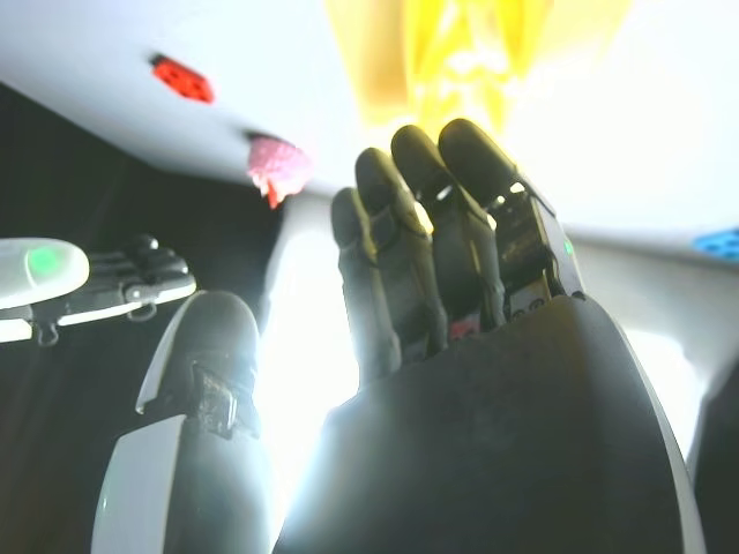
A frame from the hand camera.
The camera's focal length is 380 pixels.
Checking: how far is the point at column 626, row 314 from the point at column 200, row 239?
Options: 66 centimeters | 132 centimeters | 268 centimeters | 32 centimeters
66 centimeters
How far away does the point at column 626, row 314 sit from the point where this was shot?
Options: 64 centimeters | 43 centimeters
43 centimeters
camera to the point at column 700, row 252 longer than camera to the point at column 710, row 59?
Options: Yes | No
Yes
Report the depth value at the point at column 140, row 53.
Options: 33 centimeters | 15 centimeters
33 centimeters
